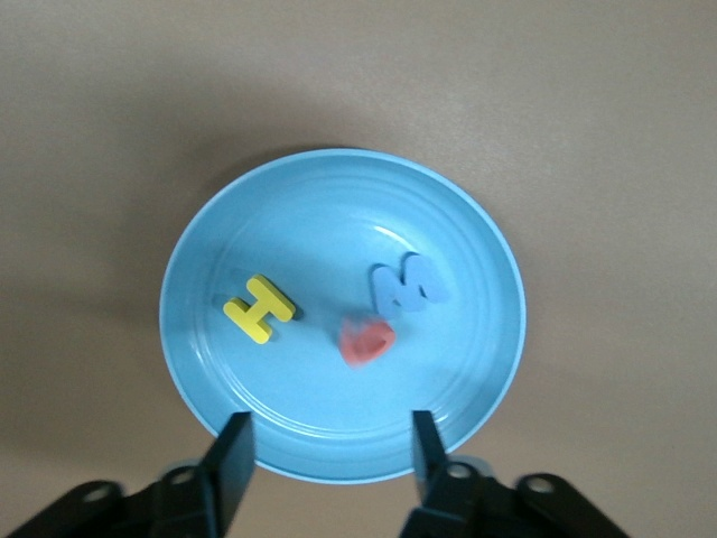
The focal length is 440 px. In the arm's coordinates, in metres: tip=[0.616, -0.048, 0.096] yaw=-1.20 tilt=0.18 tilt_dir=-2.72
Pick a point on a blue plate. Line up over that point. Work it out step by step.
Blue plate: pixel (312, 219)
Spot straight below the gripper: (339, 326)
Error right in the image: about -0.013 m
Error up in the image: about 0.064 m
Image right, in the arm's axes = (cos(yaw), sin(yaw)) = (cos(-1.20), sin(-1.20)) = (0.362, -0.932)
Image up, in the arm's axes = (-sin(yaw), cos(yaw)) = (0.932, 0.362)
Move = error right * image right + error up * image up = -0.013 * (0.362, -0.932) + 0.064 * (0.932, 0.362) = (0.055, 0.035) m
Target = tip + move = (0.616, -0.048) + (0.055, 0.035) = (0.671, -0.013) m
Distance to move = sqrt(0.055^2 + 0.035^2) = 0.065 m
Lined up before the move (within 0.02 m)? 0.065 >= 0.02, so no
